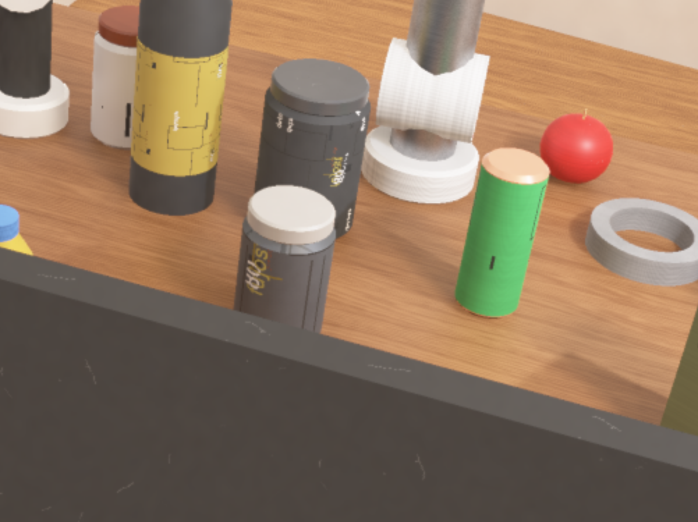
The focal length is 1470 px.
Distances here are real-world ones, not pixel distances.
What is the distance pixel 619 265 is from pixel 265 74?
1.494ft

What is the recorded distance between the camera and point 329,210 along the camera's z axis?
1.099 metres

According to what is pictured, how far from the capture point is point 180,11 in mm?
1178

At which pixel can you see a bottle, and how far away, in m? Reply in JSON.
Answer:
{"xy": [181, 60], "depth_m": 1.199}

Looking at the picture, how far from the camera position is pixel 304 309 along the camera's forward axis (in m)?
1.111

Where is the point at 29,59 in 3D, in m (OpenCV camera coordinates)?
(-0.289, -0.183, 1.330)

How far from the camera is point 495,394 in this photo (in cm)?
52.4

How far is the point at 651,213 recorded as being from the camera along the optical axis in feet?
4.443

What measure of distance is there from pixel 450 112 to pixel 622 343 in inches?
10.27

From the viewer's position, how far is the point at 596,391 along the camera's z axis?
3.742 ft

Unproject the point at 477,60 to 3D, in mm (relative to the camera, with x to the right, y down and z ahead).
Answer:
(114, -178, 1317)

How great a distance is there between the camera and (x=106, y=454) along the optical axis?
57.2cm

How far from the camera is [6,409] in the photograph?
1.886 ft

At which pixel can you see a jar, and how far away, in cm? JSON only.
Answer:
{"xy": [315, 132], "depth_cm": 120.2}
